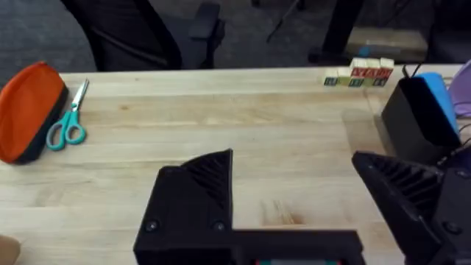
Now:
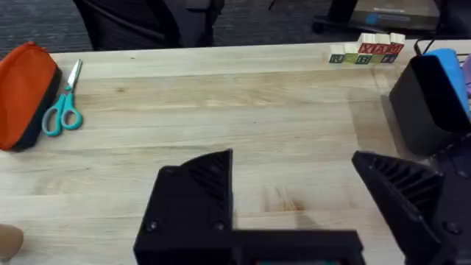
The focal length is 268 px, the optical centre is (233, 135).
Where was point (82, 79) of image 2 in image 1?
[88, 97]
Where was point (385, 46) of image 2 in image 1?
[375, 70]
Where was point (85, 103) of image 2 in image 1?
[90, 119]
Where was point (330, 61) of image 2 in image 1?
[325, 84]
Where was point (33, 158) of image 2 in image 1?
[35, 171]
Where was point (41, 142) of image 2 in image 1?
[44, 156]
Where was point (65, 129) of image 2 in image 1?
[68, 143]
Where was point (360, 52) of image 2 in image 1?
[352, 75]
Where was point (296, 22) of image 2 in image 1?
[292, 52]
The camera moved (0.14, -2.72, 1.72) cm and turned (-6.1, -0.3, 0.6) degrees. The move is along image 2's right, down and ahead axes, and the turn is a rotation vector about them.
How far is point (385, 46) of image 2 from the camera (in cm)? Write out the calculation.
Match in image 1: (375, 70)
Lens distortion: small
Without the rotation = (375, 70) rotated by (6.1, 0.3, -0.6) degrees = (381, 37)
Disparity in y = 37 − 46 = -9 px, too small to triangulate
Estimated depth ≈ 58.8 cm
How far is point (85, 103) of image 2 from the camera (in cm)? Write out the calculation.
Match in image 1: (90, 119)
Lens distortion: small
Without the rotation = (90, 119) rotated by (6.1, 0.3, -0.6) degrees = (90, 92)
Disparity in y = 92 − 103 = -11 px
Pixels from centre = 92 − 135 = -43 px
Depth = (focal length × move down − pixels from centre × move ahead) / disparity = (268 × (-2.72) − (-43) × 1.72) / (-11) = (-728.96 − (-73.96)) / (-11) = -655 / (-11) = 59.5 cm
